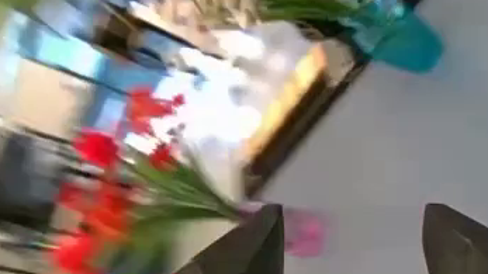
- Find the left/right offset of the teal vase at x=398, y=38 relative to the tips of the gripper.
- right: 8.8 centimeters
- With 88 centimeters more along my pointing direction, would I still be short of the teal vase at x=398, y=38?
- no
